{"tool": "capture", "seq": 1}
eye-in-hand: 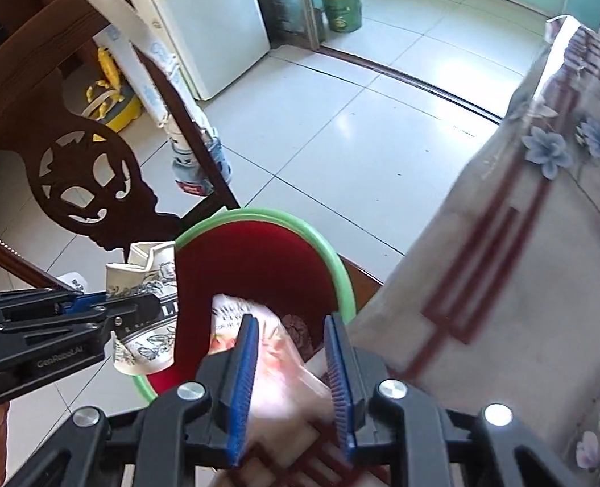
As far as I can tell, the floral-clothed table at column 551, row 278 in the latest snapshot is 22.4cm from the camera.
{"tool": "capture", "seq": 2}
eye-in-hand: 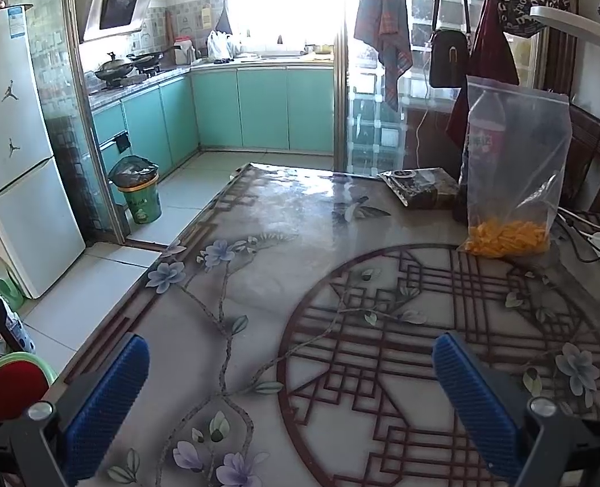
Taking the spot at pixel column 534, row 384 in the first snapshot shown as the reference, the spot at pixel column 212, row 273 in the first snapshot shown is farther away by 26.6cm.
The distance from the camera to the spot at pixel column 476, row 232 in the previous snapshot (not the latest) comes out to 25.3cm.
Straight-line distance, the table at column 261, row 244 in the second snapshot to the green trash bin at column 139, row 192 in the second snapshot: 166.7cm.
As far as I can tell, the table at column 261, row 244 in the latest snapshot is 54.0cm from the camera.
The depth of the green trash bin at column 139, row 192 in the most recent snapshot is 191.3cm.
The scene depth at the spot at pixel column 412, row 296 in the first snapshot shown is 24.2cm.
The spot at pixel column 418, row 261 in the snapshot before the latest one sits 26.1cm from the camera.
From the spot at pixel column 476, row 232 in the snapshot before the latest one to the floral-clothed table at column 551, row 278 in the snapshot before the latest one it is 7.5cm.
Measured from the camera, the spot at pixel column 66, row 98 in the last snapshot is 139.1cm away.
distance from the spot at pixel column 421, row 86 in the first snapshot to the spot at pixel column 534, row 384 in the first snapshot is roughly 145.1cm
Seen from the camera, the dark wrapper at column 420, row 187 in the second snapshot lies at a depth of 61.2cm.
